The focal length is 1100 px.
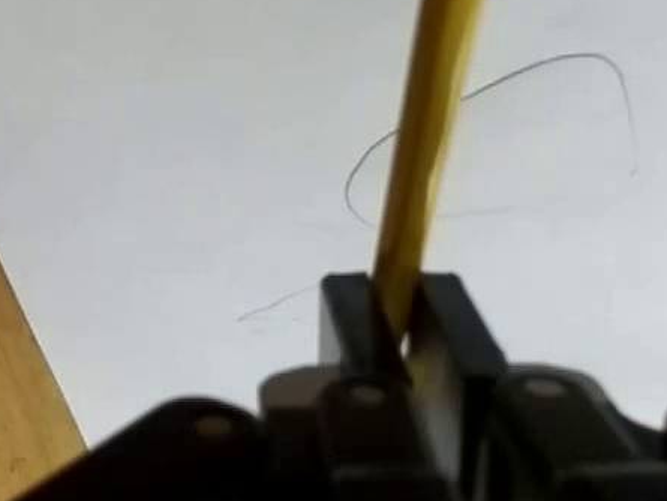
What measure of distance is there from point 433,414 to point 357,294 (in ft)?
0.066

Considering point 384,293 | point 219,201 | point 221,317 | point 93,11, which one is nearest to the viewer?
point 384,293

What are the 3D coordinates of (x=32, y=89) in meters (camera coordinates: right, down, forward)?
(-0.080, -0.043, 0.283)

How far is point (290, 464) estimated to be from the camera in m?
0.124

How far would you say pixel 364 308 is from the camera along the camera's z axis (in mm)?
158

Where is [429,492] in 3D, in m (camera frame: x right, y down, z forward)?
(0.009, 0.022, 0.104)

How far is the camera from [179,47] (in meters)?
0.269

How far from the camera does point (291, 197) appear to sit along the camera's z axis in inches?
11.40

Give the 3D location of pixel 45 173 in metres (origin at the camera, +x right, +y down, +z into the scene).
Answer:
(-0.080, -0.021, 0.297)

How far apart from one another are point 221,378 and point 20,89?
0.347 ft

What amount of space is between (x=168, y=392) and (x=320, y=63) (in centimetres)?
12.3

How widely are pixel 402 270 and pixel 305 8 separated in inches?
4.54

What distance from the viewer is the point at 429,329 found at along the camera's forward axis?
16.1 cm

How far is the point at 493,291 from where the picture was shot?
0.296 m

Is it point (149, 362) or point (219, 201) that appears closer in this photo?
point (219, 201)

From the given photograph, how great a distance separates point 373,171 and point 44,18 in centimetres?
9.2

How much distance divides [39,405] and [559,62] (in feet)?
0.645

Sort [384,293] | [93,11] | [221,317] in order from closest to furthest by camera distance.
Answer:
[384,293]
[93,11]
[221,317]

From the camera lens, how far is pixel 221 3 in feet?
0.857

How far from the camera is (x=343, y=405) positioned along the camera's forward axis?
127 mm

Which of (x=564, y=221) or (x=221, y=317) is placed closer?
(x=564, y=221)

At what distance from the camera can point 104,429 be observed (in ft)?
1.151

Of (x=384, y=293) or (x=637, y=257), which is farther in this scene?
(x=637, y=257)
